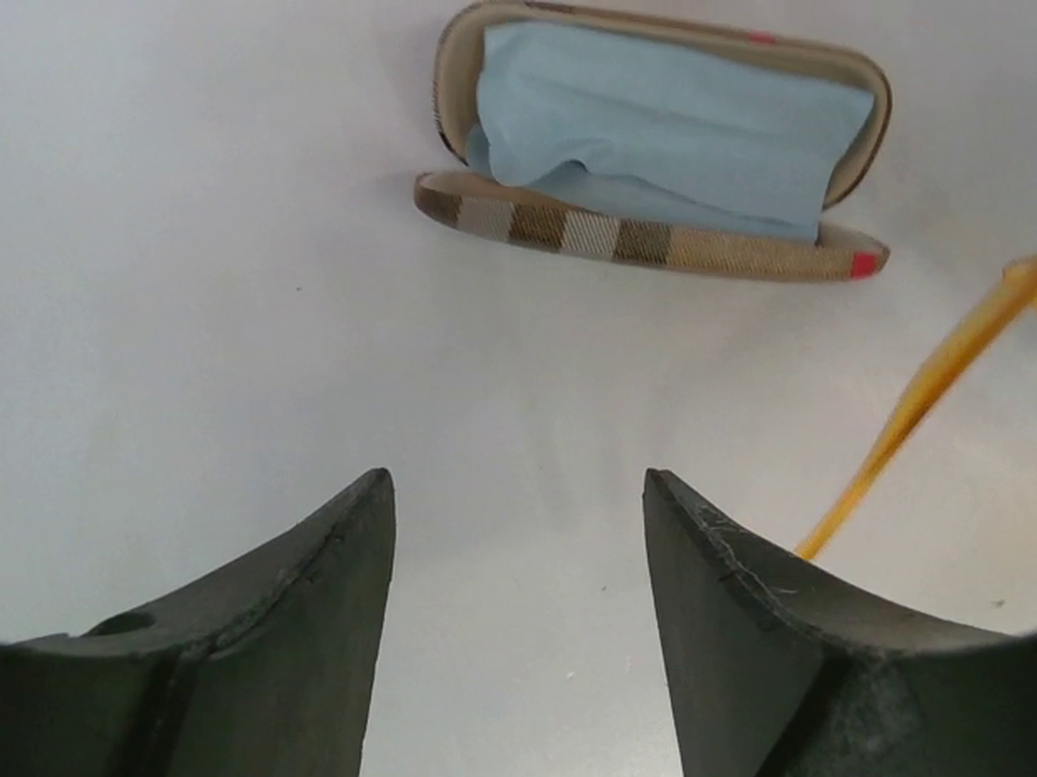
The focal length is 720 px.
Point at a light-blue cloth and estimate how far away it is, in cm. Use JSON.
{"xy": [653, 132], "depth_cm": 25.9}
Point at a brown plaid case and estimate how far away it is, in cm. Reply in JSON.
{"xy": [495, 212], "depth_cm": 21.8}
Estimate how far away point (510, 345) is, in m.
0.27
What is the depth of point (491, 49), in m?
0.24
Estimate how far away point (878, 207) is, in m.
0.28
